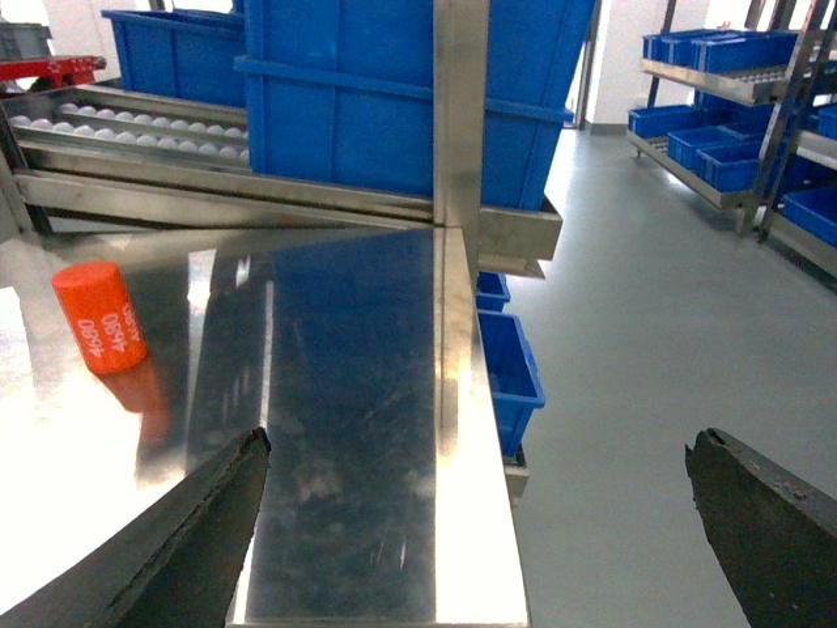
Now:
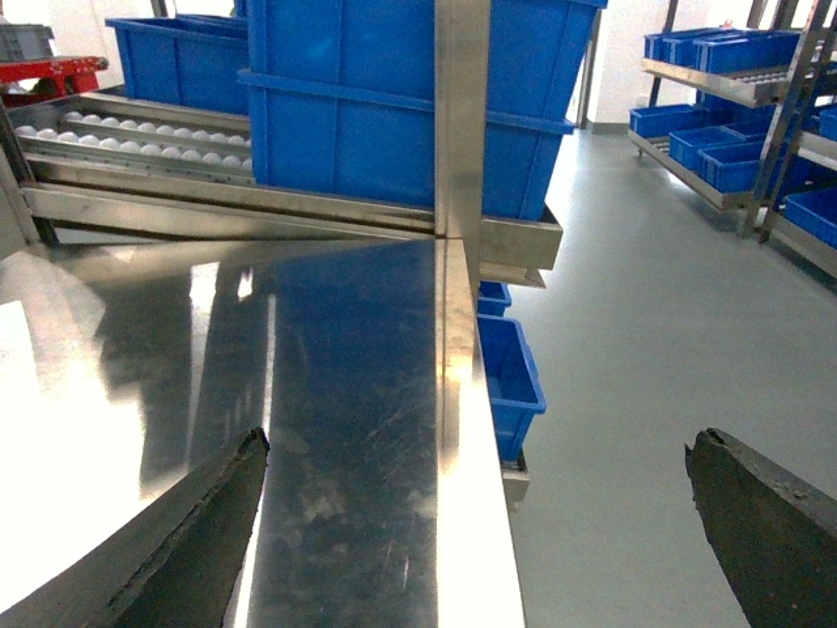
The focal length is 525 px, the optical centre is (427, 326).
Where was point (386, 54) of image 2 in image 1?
[384, 40]
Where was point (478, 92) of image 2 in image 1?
[477, 77]
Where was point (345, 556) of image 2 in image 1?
[341, 535]
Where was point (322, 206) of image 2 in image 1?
[319, 194]
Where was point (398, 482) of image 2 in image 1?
[395, 462]
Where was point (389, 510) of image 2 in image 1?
[386, 490]
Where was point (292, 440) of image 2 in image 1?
[287, 421]
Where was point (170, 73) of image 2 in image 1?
[167, 66]
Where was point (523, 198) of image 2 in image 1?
[523, 187]
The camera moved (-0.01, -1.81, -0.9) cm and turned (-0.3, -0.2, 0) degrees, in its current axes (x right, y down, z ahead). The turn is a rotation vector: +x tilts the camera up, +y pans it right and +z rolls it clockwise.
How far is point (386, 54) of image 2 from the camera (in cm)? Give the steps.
In image 1: (384, 40)
Lens distortion: small
Without the rotation = (384, 40) rotated by (0.3, 0.2, 0) degrees = (386, 37)
Shift in y = 37 − 54 = -17 px
Pixels from centre = 37 − 326 = -289 px
Depth = (focal length × move down − pixels from centre × move ahead) / shift = (525 × (-1.81) − (-289) × (-0.9)) / (-17) = (-950.25 − 260.1) / (-17) = -1210.35 / (-17) = 71.2 cm
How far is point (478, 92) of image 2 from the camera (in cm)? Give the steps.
In image 1: (477, 77)
Lens distortion: small
Without the rotation = (477, 77) rotated by (0.3, 0.2, 0) degrees = (479, 74)
Shift in y = 74 − 92 = -18 px
Pixels from centre = 74 − 326 = -252 px
Depth = (focal length × move down − pixels from centre × move ahead) / shift = (525 × (-1.81) − (-252) × (-0.9)) / (-18) = (-950.25 − 226.8) / (-18) = -1177.05 / (-18) = 65.4 cm
